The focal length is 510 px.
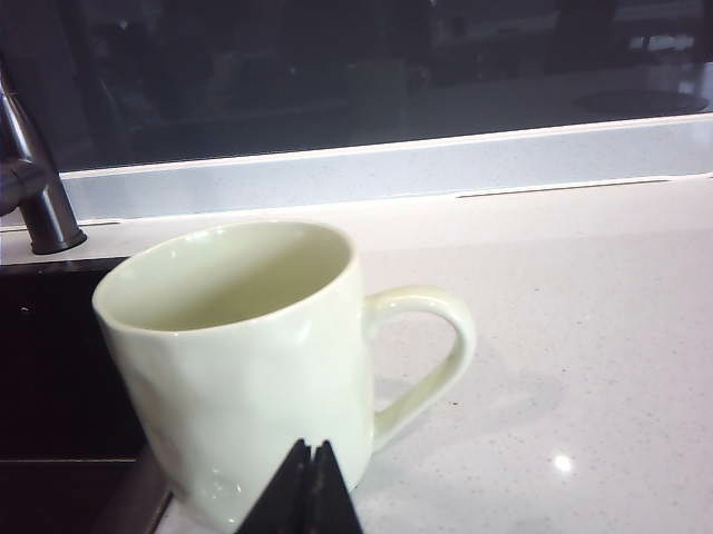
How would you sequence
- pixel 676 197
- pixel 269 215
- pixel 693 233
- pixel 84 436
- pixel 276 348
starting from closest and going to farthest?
pixel 276 348 < pixel 84 436 < pixel 693 233 < pixel 676 197 < pixel 269 215

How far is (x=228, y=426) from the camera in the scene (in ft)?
0.497

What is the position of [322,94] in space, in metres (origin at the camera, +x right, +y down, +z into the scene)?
(-0.039, -0.164, 0.486)

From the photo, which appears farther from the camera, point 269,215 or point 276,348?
point 269,215

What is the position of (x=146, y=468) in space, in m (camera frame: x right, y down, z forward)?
(-0.090, 0.085, 0.213)

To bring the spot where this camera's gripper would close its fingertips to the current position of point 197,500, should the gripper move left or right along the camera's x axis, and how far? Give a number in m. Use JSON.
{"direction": "left", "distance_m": 0.047}

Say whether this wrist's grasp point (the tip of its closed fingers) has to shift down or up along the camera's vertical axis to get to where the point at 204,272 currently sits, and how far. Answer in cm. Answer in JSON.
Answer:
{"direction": "up", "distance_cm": 3.5}

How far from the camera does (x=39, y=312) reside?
0.370 metres

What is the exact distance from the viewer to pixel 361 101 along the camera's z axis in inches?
19.14

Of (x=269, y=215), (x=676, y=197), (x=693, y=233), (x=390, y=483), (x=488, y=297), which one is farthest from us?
(x=269, y=215)

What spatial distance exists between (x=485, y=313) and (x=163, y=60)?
389mm

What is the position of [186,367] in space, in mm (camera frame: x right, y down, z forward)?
(-49, 28, 141)

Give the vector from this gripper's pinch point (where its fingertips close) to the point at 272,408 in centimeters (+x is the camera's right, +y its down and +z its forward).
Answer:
(-1.8, 0.6, 5.6)

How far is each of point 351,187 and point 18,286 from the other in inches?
11.70

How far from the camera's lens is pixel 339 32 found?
46.2cm

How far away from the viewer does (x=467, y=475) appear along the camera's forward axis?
0.196 m

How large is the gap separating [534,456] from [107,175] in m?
0.487

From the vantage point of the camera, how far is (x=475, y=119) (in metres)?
0.485

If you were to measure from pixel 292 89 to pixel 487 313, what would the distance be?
30.5 cm

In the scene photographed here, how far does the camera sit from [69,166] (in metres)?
0.537

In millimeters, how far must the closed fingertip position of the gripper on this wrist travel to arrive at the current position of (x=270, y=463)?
72

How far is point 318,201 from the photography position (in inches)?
20.04

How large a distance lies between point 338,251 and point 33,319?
28.4 cm

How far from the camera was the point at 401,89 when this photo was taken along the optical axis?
18.84 inches

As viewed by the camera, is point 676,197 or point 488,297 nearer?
point 488,297

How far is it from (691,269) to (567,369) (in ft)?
0.454

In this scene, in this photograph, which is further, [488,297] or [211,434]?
[488,297]
